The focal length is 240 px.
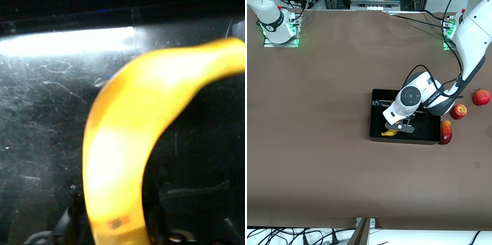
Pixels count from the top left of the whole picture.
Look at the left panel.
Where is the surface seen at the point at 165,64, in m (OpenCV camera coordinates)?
(0.022, -0.028, 0.117)

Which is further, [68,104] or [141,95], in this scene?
[68,104]

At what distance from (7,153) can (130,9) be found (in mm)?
116

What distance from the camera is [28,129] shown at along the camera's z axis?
149 mm

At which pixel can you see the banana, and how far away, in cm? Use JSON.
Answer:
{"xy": [122, 170], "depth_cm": 11.7}

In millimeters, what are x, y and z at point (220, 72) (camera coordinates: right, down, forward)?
(56, -29, 132)

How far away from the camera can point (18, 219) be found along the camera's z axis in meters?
0.16

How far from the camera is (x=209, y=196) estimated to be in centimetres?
16.2

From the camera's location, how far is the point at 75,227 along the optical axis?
15.5 cm

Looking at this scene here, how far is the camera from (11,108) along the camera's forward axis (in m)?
0.15

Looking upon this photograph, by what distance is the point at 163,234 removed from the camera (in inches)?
4.71

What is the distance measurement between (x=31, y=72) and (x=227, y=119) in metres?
0.12

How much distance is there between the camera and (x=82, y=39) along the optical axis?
0.14 meters

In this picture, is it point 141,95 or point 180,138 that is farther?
point 180,138

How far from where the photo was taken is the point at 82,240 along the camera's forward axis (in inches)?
6.64

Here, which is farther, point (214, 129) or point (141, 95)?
point (214, 129)

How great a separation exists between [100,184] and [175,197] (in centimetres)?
6.9

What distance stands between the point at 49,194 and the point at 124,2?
130mm
